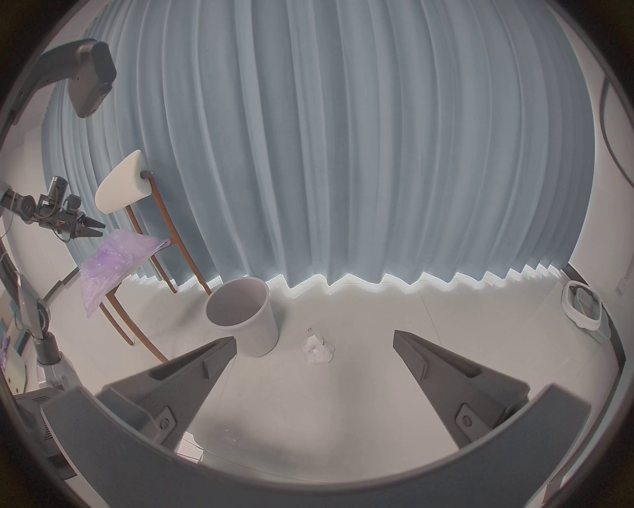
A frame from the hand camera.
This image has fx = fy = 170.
| depth order the spot at 411,204 vs the spot at 394,254 - farther | The spot at 394,254 |
| est. distance the spot at 216,117 to the spot at 373,272 | 91.7 centimetres |
| distance from the spot at 394,254 to the spot at 424,206 | 23.9 centimetres |
| Euclidean the spot at 182,230–the spot at 318,383 | 82.4 centimetres |
| further back: the spot at 373,272 or the spot at 216,117 | The spot at 373,272 |
